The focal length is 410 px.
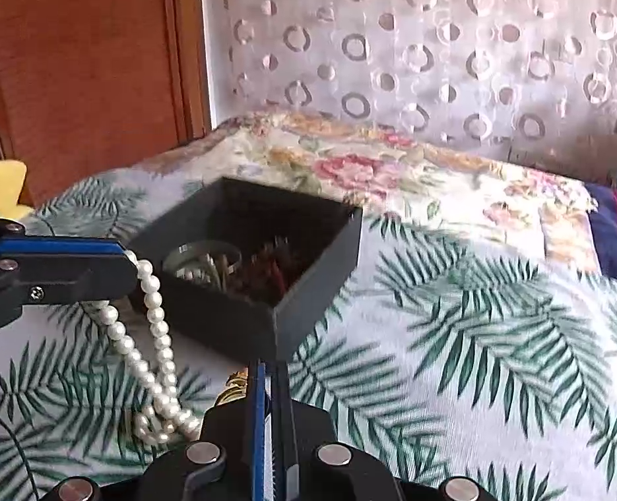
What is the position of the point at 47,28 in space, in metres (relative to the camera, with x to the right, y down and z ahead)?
(-0.639, -0.581, 0.759)

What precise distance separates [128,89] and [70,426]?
3.846 ft

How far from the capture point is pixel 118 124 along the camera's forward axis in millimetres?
1110

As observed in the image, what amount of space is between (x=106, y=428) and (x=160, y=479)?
0.557 ft

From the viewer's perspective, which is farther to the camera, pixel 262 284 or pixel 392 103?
pixel 392 103

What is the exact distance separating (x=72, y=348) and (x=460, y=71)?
79.64 inches

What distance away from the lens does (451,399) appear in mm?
221

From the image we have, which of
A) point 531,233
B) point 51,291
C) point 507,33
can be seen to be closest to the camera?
point 51,291

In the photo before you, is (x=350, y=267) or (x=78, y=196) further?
(x=78, y=196)

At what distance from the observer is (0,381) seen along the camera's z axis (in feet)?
0.700

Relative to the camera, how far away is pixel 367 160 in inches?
49.94

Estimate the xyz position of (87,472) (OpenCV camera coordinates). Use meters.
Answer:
(-0.117, 0.120, 0.172)

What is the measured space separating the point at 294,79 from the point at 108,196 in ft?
6.202

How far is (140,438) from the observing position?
19.4 cm

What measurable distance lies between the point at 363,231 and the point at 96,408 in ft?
0.874

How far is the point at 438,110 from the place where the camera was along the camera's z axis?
6.311 feet

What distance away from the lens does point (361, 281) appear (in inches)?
12.32

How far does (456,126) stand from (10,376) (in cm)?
209.8

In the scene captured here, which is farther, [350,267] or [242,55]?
[242,55]

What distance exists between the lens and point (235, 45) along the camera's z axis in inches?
82.58

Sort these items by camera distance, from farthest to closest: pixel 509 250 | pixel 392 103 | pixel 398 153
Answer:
1. pixel 392 103
2. pixel 398 153
3. pixel 509 250

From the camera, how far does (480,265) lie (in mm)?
331

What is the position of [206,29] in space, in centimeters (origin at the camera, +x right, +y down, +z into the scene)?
(-56.8, -131.6, 209.1)
